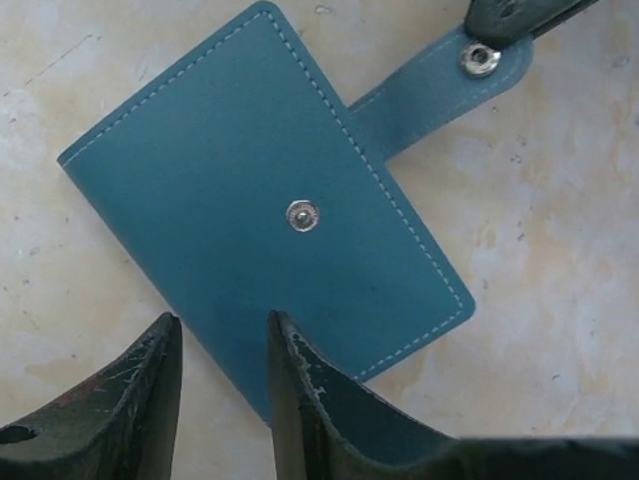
What distance separates the spot at pixel (x=534, y=99) from the camera?
A: 45.7 centimeters
B: 22.0 centimeters
=> B: 22.0 centimeters
Tell me if the spot at pixel (x=518, y=268) is beyond 10 centimeters from the camera.
A: No
B: Yes
=> B: Yes
Roughly how far is the spot at pixel (x=74, y=454) from the spot at pixel (x=518, y=268) in the actual scene?
A: 12.4 centimeters
B: 8.0 centimeters
C: 19.0 centimeters
D: 29.2 centimeters
=> C: 19.0 centimeters
